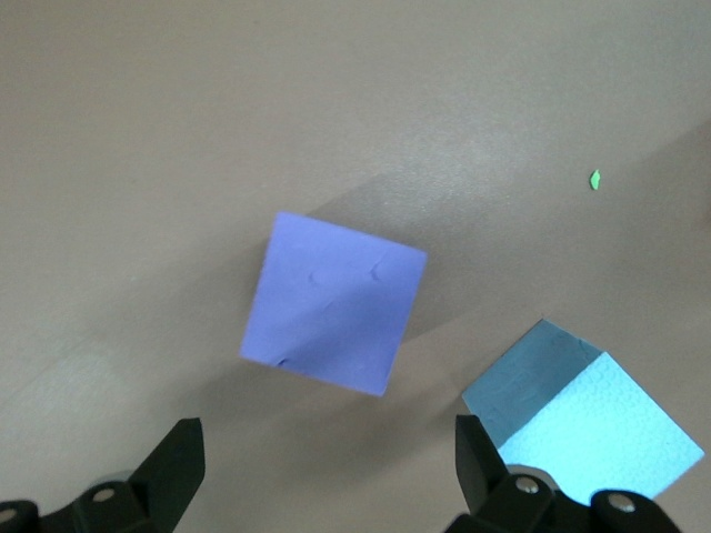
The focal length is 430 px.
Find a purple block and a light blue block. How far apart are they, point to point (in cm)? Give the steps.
Purple block: at (332, 302), depth ≈ 16.7 cm
Light blue block: at (582, 420), depth ≈ 16.0 cm
Difference in the image plane ≈ 10.4 cm
Depth difference = 16.7 - 16.0 = 0.7 cm
Distance = √(difference in the image plane² + depth difference²) = √(10.4² + 0.7²) = 10.4 cm
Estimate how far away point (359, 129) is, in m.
0.21
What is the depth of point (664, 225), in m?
0.21
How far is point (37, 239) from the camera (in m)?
0.22
